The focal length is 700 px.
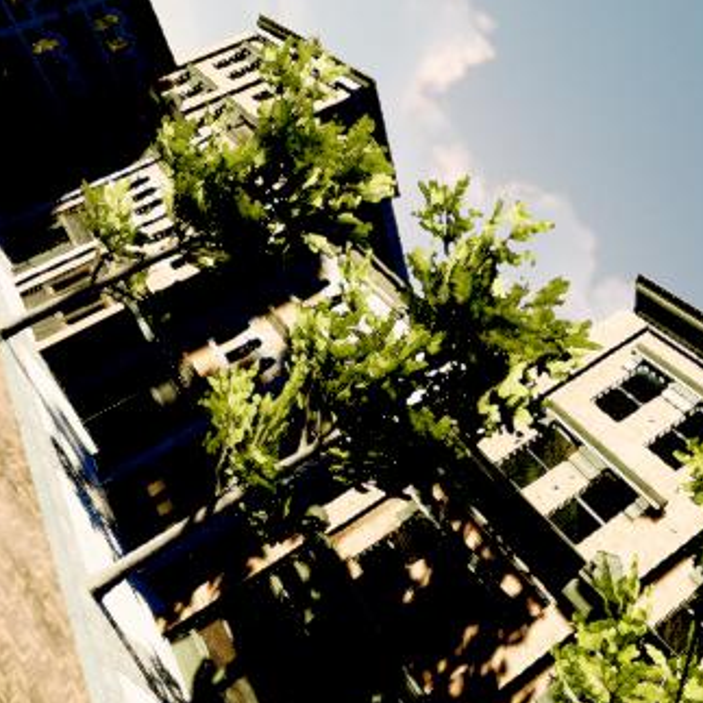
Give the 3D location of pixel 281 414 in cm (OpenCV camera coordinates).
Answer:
(-120, 116, 1302)

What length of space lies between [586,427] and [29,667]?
12.4 metres

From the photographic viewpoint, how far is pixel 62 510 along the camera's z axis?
13.6 meters

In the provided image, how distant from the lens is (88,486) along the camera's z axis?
1677cm

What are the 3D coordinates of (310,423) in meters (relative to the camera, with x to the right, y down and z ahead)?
(-0.76, 1.47, 14.40)

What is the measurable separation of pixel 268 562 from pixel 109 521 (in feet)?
12.9

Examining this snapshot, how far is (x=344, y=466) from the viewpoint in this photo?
46.5ft

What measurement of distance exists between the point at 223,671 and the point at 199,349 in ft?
31.1

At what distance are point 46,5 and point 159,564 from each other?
25.5m

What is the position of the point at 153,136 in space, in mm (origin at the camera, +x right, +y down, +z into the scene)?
(-8142, -9084, 30176)

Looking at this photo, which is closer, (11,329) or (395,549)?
(395,549)

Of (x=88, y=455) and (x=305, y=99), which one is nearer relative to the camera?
(x=305, y=99)

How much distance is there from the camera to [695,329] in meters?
17.3

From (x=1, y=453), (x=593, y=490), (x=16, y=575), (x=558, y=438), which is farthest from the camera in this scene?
(x=558, y=438)

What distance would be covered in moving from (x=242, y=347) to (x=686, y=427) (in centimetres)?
1236

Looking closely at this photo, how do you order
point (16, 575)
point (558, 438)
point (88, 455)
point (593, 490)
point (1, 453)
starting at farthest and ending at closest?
1. point (88, 455)
2. point (558, 438)
3. point (593, 490)
4. point (1, 453)
5. point (16, 575)

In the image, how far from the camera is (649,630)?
40.8 ft

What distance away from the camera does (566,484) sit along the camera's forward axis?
1563 cm

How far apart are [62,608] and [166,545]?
2020 mm

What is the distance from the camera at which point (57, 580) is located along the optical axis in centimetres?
1174

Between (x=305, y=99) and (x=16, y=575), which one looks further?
(x=305, y=99)

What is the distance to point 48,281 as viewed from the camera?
22.7 meters

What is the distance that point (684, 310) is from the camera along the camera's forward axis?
697 inches
